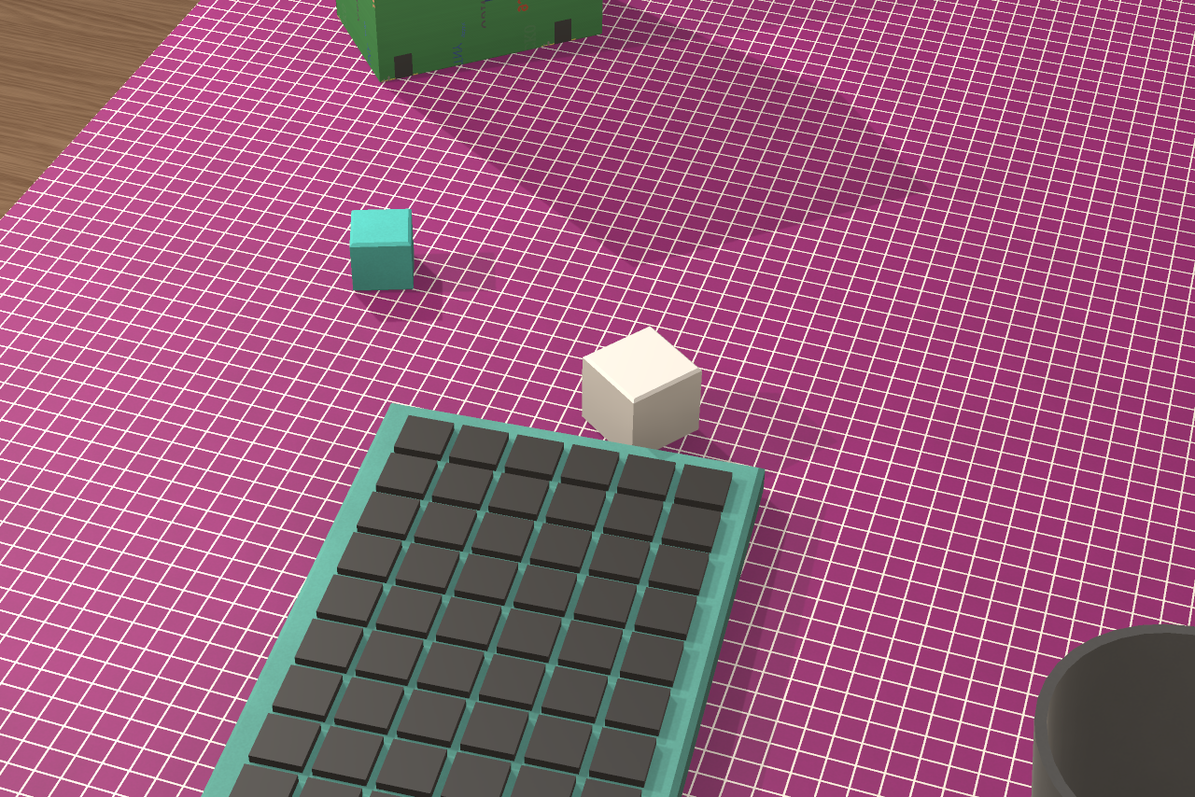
Operator: camera to the surface at (350, 500) longer than camera to the surface at (148, 50)? Write 1 for yes and 0 for no.
Robot: 0
Operator: camera to the cube @ (641, 391) longer than camera to the surface at (424, 756)? Write 1 for yes and 0 for no.
Robot: 1
Operator: camera to the surface at (1038, 706) longer than camera to the surface at (277, 704)? Write 1 for yes and 0 for no.
Robot: 0
Operator: distance camera the surface at (358, 542)
[inches] Roughly is fine. Don't use digits.
Robot: twenty-six inches
Operator: What's the spatial distance between the surface at (424, 756) and the cube @ (641, 391) in inches? Roughly is fine. Don't use digits.
Robot: six inches
Operator: How far is the surface at (1038, 706) located from the surface at (350, 500) in inches? Roughly is fine. Don't use digits.
Robot: ten inches
